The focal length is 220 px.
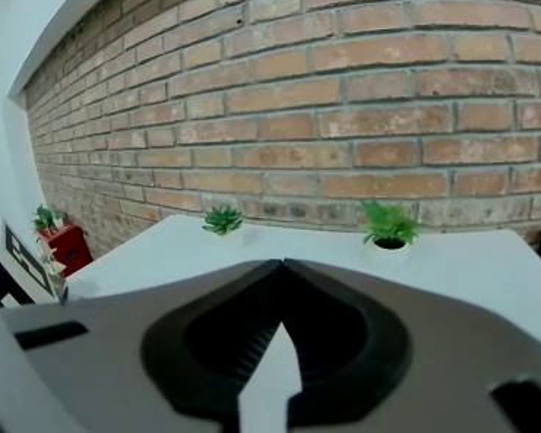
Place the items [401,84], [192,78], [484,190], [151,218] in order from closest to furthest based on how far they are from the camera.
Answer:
[401,84] → [484,190] → [192,78] → [151,218]

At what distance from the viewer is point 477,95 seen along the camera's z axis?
0.23 metres

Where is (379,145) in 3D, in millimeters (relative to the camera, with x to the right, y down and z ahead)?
(186, -113, 334)

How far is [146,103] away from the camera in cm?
49.1

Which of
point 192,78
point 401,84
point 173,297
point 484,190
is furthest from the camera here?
point 192,78

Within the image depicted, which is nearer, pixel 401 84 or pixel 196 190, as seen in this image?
pixel 401 84

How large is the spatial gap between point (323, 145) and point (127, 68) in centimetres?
58.8

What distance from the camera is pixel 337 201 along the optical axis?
0.41 meters

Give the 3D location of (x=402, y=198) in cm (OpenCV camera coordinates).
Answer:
(23.7, -2.3, 36.1)

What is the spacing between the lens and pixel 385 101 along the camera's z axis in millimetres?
297

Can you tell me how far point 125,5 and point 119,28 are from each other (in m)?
0.07

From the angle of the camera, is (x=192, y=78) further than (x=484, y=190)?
Yes

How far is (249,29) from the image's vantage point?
0.32 metres

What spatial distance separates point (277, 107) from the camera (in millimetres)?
370

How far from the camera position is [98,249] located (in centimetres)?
103.9

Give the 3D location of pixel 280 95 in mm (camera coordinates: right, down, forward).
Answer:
(16, -217, 358)

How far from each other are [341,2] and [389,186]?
0.34 meters

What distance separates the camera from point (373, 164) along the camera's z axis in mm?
354

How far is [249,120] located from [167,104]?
237 millimetres

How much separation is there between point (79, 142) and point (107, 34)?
478mm

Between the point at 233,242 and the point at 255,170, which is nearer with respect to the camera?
the point at 233,242

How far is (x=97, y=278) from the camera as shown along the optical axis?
14.94 inches

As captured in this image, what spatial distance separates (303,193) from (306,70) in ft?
0.77
